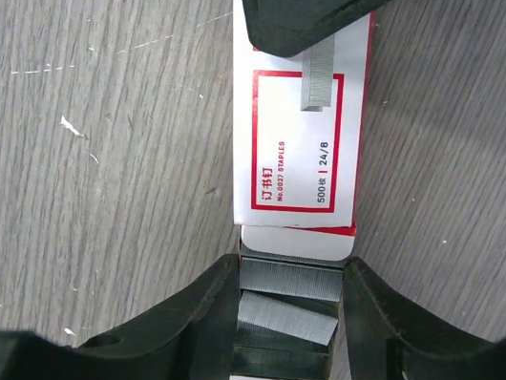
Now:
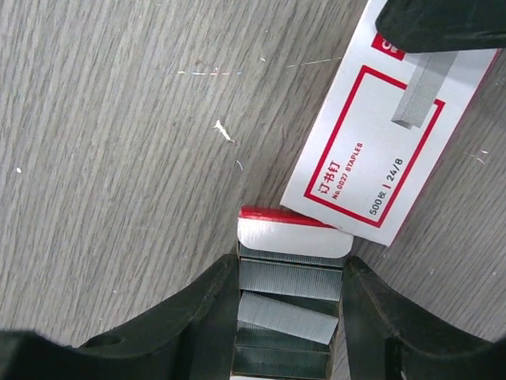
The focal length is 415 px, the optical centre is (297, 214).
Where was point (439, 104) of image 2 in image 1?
moved
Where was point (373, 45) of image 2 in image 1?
moved
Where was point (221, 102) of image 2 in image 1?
[61, 98]
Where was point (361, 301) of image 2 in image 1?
on the gripper
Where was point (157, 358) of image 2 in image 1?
on the gripper
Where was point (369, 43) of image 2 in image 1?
moved
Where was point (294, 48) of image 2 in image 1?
[120, 33]
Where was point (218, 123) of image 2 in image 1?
[63, 120]
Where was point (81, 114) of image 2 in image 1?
out of view
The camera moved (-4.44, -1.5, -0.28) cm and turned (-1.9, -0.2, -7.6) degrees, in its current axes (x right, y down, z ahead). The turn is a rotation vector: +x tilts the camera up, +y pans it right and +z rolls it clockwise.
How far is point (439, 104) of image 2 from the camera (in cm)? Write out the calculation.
Match in image 1: it moved, so can't triangulate
Depth by eye ≈ 11.9 cm
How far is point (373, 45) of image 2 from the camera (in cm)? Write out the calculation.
Match in image 1: it moved, so can't triangulate
Depth by eye ≈ 11.4 cm
